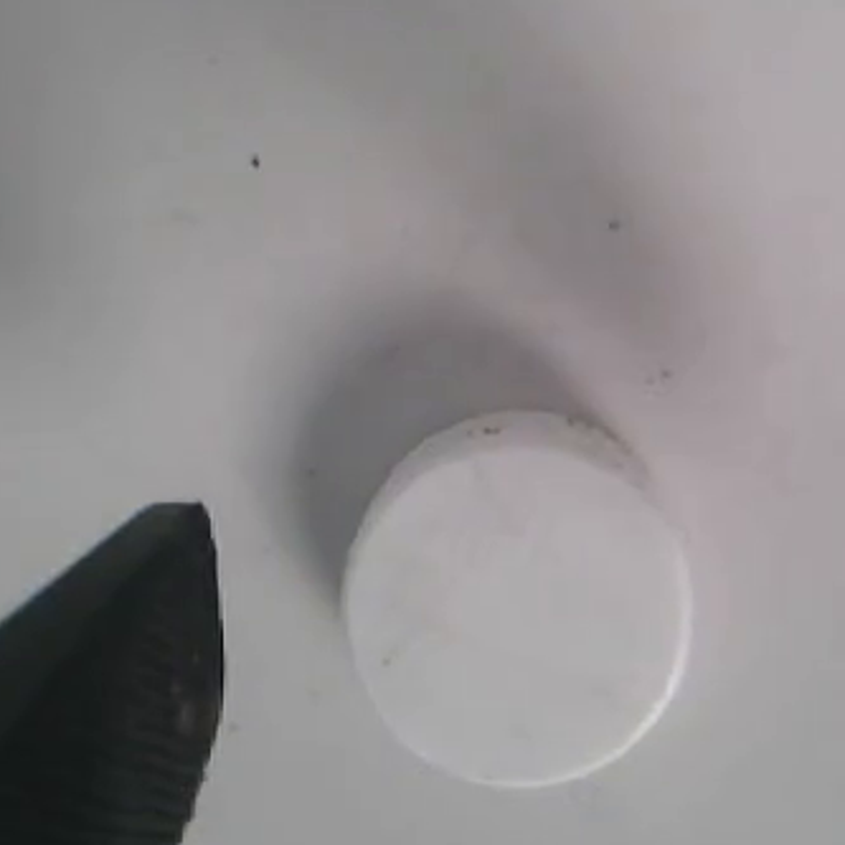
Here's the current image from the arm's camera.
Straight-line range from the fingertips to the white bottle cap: 32 mm.
